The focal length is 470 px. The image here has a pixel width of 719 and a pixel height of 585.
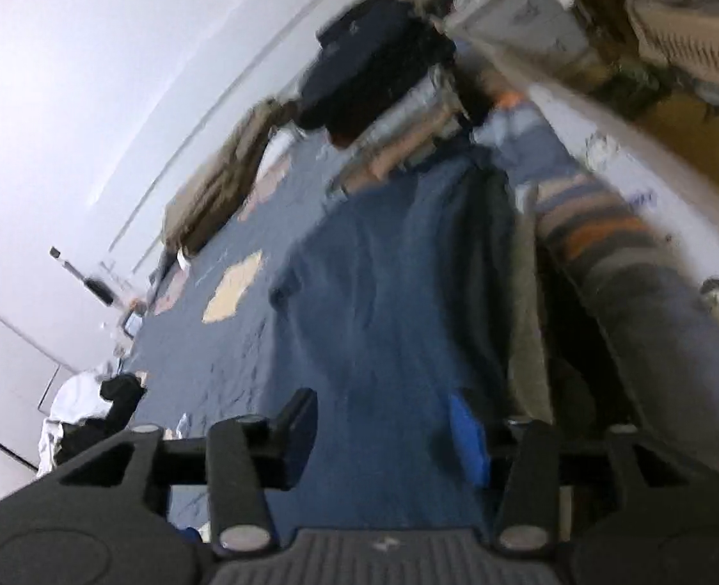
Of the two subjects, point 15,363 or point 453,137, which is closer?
point 453,137

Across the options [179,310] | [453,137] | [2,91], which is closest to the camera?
[453,137]

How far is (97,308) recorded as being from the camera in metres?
2.344

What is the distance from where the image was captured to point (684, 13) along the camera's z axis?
2.036 feet

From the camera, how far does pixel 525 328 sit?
8.36 inches

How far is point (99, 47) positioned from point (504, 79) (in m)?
1.701

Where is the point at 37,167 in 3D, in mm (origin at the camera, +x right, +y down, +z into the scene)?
(-1556, -587, 1845)

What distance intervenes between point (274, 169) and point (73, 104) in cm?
107.4

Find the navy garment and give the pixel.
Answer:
(391, 292)

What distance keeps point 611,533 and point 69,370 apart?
3246mm

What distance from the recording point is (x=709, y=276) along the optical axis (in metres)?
0.259

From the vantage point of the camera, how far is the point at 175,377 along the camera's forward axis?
3.170 feet

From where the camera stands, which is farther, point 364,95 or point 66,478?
point 364,95

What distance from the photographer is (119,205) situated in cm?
192.6

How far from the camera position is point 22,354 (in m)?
2.414

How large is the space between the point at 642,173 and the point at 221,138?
5.445 feet

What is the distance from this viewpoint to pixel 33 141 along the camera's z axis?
1768mm

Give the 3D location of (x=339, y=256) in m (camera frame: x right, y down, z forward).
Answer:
(-0.014, -0.025, 0.335)
